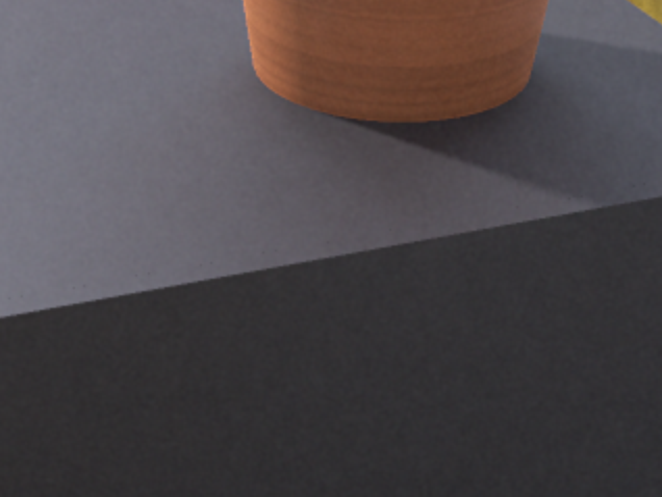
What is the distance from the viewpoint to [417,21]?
0.431m

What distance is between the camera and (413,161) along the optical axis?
16.91 inches

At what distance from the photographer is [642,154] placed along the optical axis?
435mm

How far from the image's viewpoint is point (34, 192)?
413 mm

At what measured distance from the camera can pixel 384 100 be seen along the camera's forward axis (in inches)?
17.41

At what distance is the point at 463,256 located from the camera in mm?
405

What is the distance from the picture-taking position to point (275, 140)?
1.432ft

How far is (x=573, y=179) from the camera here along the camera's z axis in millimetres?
424
